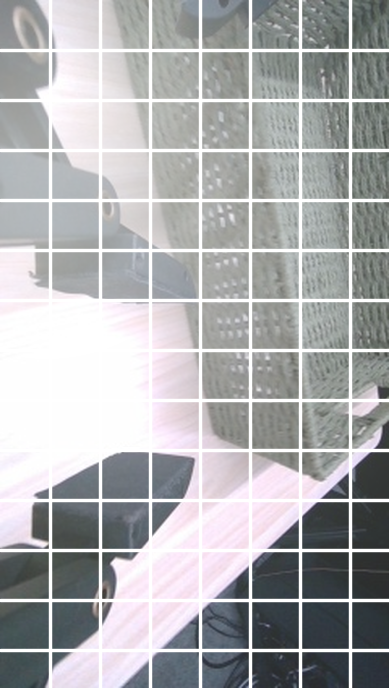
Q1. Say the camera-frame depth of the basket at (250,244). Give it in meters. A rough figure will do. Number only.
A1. 0.23

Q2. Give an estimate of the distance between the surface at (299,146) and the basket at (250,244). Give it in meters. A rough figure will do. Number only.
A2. 0.24

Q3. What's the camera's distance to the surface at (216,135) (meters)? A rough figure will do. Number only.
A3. 0.22

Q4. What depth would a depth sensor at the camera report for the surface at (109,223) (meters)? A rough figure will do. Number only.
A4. 0.07

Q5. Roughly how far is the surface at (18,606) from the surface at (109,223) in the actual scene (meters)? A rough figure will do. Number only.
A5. 0.06

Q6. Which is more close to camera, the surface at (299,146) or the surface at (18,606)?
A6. surface at (18,606)

